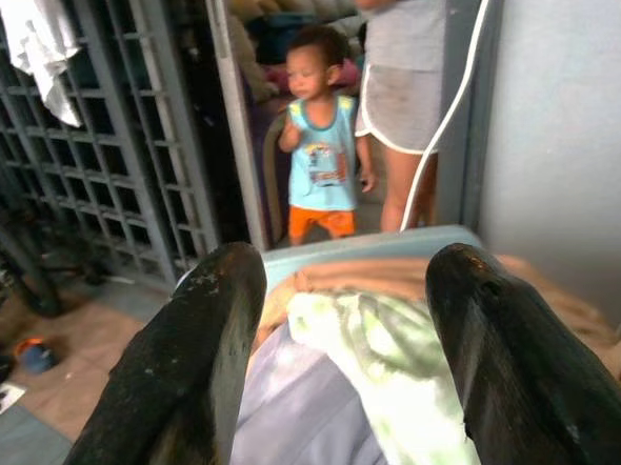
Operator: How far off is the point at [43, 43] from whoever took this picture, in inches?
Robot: 44.0 inches
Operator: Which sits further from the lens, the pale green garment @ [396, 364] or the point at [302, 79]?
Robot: the point at [302, 79]
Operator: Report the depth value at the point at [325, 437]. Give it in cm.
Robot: 28.3 centimetres
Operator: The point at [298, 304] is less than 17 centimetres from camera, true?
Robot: no
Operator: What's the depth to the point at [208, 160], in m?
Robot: 1.223 metres
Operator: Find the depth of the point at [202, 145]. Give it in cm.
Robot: 118.8 centimetres
